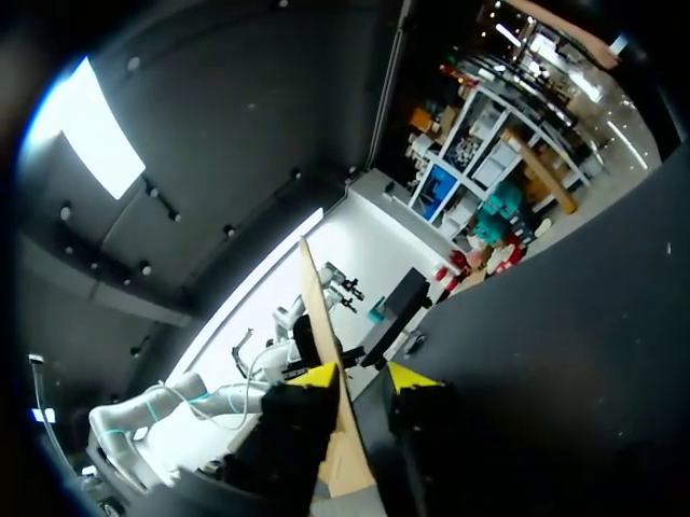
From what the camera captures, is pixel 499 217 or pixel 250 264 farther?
pixel 250 264

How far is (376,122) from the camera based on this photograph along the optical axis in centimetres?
293.2

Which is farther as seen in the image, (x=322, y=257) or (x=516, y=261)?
(x=322, y=257)

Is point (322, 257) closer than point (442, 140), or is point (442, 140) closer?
point (442, 140)

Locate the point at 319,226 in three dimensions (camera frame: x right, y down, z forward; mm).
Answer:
(-685, -829, 3645)

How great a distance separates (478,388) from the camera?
248 mm

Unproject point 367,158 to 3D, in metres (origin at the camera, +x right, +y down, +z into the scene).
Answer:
(0.110, -2.108, 3.649)

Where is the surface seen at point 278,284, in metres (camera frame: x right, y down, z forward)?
(-1.263, 0.127, 3.309)

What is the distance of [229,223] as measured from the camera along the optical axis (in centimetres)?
283.3

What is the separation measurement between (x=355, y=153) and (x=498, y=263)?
281.3 cm

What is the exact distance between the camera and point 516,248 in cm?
200.6

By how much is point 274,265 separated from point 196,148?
2.201m

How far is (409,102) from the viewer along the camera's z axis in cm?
240.7

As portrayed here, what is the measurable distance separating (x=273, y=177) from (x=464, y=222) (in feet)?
9.250

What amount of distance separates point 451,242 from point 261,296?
3.070 m

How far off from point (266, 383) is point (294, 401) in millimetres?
490

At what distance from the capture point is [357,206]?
12.373 ft

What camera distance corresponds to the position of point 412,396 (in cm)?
7.4

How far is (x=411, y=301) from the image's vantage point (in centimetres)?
143.3

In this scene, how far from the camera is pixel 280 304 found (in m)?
3.204

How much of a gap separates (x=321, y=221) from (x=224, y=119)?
2.349m

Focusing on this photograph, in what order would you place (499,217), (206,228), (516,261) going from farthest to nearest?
(206,228) > (499,217) > (516,261)

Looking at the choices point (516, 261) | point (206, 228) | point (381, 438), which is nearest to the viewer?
point (381, 438)
